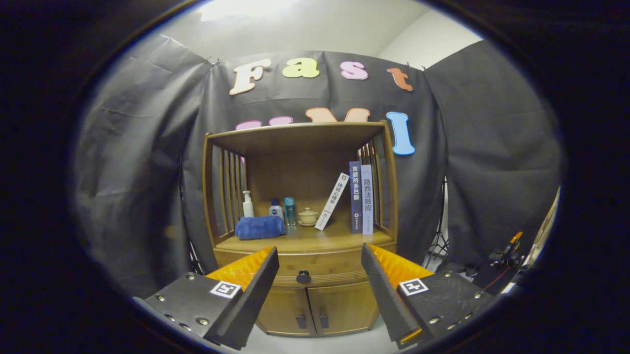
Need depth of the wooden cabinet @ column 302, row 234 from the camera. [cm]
55.5 centimeters
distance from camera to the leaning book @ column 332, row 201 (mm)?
583 millimeters
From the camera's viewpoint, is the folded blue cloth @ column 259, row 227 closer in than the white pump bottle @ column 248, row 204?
yep
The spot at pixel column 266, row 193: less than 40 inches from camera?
yep
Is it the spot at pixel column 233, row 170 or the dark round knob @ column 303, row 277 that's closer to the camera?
the dark round knob @ column 303, row 277
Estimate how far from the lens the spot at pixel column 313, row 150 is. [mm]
740 millimeters
